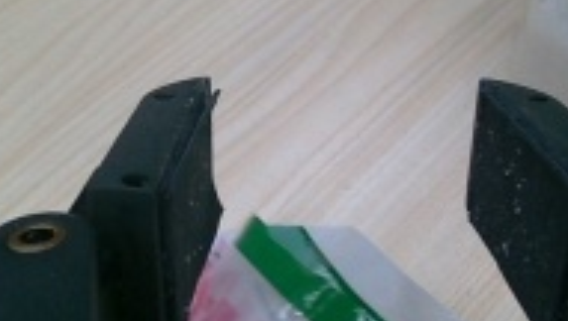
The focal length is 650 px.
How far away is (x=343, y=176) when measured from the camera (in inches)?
9.35

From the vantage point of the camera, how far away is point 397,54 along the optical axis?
0.268m

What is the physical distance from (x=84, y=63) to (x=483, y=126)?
22.6 centimetres

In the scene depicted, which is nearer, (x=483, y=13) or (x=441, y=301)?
(x=441, y=301)

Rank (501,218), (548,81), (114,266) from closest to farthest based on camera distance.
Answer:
(114,266) → (501,218) → (548,81)

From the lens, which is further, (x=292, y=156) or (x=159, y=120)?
(x=292, y=156)

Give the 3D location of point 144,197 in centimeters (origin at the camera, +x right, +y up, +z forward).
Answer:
(-1.6, -0.4, 7.7)

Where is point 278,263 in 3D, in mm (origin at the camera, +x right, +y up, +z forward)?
(-1, -26, 165)

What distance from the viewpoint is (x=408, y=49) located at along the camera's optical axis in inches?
10.62

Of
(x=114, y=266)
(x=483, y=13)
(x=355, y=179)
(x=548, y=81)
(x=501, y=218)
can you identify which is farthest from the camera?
(x=483, y=13)

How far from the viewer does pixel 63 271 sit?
0.223 feet

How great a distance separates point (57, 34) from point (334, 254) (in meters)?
0.180

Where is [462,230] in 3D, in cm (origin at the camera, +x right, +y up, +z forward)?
(6.0, -2.4, 21.8)

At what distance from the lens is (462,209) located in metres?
0.222

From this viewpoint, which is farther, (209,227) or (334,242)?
(334,242)

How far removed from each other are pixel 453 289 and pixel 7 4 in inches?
10.26

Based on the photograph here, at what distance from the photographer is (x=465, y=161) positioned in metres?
0.233

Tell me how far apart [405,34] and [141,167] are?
0.698 feet

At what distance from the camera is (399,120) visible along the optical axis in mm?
248

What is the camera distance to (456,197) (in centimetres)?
22.5

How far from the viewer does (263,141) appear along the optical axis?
0.253m

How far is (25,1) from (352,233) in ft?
0.706
